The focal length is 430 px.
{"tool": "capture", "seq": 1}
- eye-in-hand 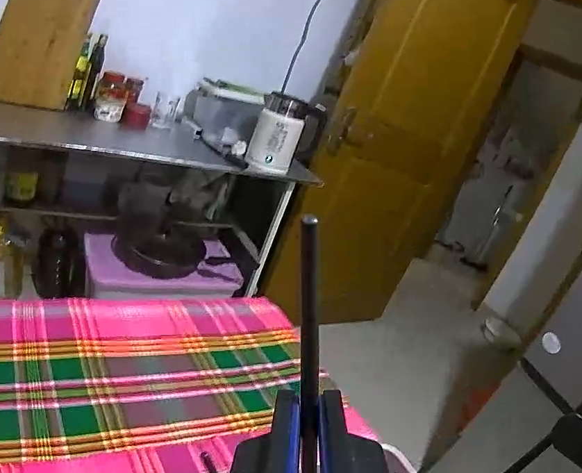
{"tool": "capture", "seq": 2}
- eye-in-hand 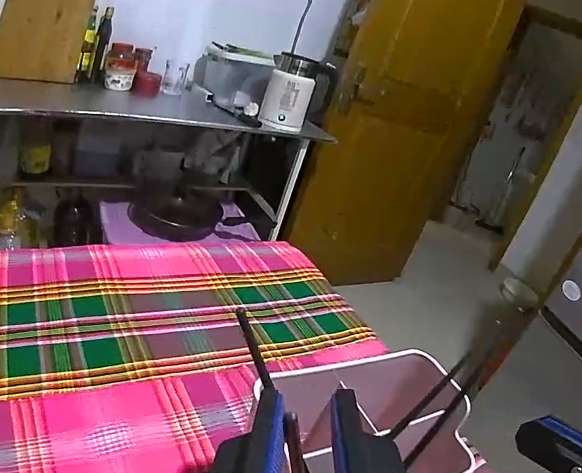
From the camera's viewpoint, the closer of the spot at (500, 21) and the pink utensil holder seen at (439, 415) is the pink utensil holder seen at (439, 415).
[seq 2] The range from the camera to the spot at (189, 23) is 1.40 m.
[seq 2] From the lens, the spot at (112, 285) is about 0.47 m away.
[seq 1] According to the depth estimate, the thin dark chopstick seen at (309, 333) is 0.11 m from the camera.
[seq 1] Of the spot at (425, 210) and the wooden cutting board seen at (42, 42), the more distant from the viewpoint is the spot at (425, 210).
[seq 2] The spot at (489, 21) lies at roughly 1.56 m from the camera.
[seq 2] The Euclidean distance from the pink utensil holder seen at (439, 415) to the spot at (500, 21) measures 1.92 m.
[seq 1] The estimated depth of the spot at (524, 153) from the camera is 3.44 m.
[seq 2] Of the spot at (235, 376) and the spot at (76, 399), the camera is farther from the spot at (235, 376).
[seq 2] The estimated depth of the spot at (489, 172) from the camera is 3.60 m.
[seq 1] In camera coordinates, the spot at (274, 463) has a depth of 0.08 m.
